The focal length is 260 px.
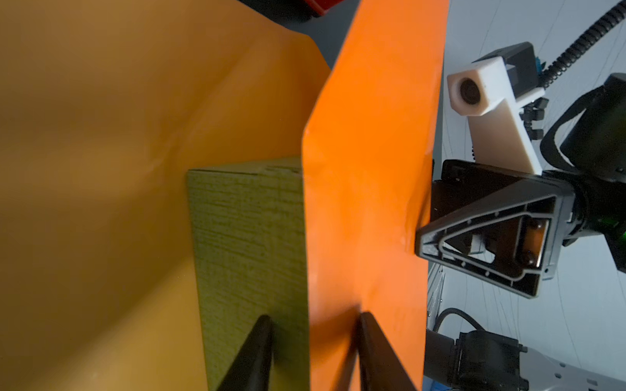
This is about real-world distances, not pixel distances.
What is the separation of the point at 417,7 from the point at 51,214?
0.139m

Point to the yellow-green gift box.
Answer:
(246, 241)

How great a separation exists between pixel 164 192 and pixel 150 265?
2.8cm

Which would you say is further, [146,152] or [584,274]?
[584,274]

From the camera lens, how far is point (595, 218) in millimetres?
191

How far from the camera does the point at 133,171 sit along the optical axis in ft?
0.317

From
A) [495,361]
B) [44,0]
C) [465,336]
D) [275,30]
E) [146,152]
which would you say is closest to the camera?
[44,0]

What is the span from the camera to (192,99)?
11.1 cm

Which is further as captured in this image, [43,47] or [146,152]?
[146,152]

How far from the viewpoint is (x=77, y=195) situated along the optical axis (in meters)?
0.085

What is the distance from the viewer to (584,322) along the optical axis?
565 millimetres

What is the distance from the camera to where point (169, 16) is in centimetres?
10.0

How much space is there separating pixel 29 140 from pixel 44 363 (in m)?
0.064

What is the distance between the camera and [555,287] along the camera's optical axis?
575mm

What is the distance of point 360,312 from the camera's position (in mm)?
89

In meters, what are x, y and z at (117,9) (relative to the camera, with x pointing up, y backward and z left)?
(0.060, -0.087, 0.067)

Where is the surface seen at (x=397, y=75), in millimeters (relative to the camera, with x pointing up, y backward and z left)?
(35, -80, -26)

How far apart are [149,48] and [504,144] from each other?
207 millimetres
